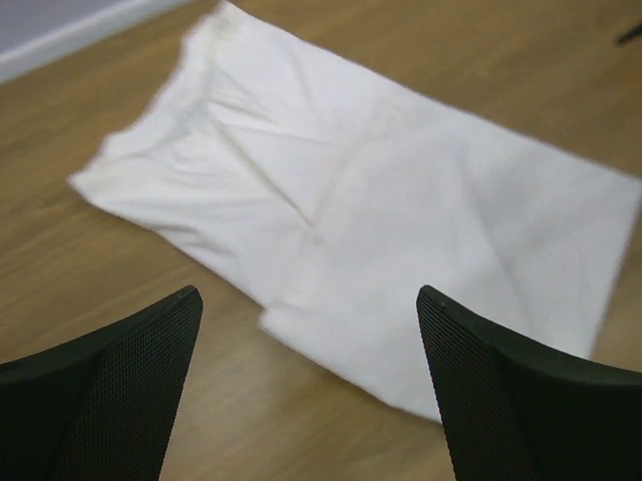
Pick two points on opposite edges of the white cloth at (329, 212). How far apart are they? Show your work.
Actual size ≈ 42.1 cm
Opposite edges: (132, 127), (597, 328)
Apparent size = √((597 - 132)² + (328 - 127)²) = 507 px
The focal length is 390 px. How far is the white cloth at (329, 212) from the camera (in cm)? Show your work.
Distance = focal length × actual size / apparent size = 390 × 42.1 / 507 = 32.4 cm
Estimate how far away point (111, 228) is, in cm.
33.4
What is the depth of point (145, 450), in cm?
10.5
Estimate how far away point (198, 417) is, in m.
0.294
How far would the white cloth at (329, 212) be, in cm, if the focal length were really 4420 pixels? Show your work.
Distance = focal length × actual size / apparent size = 4420 × 42.1 / 507 = 367.0 cm
